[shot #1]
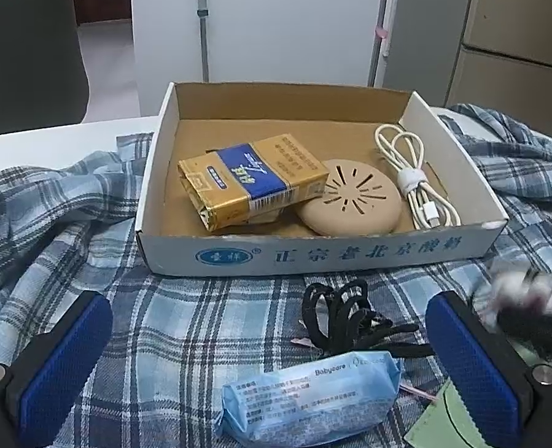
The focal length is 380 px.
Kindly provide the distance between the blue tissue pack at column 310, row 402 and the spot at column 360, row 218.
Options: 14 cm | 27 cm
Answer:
14 cm
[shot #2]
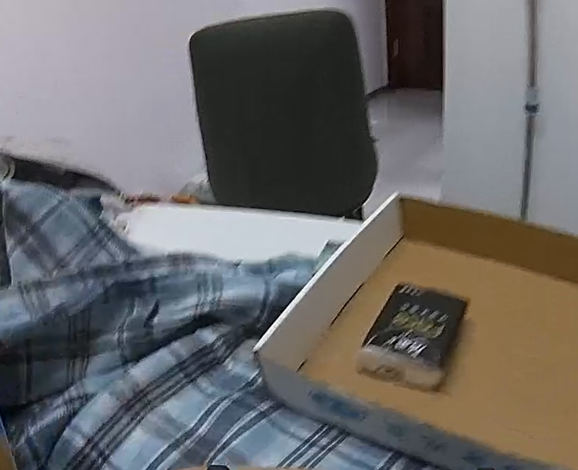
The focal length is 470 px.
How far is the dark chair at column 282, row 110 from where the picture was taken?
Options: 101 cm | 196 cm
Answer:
101 cm
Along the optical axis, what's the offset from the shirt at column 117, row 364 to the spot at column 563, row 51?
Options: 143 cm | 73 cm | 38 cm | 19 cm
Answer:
73 cm
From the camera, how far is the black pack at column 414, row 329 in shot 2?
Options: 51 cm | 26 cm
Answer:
26 cm
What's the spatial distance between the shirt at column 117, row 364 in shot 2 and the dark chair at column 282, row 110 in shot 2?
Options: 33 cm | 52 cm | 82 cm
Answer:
82 cm
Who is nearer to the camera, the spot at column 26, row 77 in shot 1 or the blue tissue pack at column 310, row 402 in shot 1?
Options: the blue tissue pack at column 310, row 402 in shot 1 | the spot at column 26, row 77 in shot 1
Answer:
the blue tissue pack at column 310, row 402 in shot 1
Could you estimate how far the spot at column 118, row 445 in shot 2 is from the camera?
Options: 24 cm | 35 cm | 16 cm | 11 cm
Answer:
24 cm
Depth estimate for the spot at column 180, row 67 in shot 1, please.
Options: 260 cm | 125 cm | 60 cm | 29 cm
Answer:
125 cm
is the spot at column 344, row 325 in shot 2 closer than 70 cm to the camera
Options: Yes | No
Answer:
Yes
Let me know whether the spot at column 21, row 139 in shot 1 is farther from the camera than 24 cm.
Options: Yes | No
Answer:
Yes
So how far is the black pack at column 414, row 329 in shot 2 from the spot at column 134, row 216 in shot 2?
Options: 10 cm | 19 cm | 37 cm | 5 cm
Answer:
37 cm
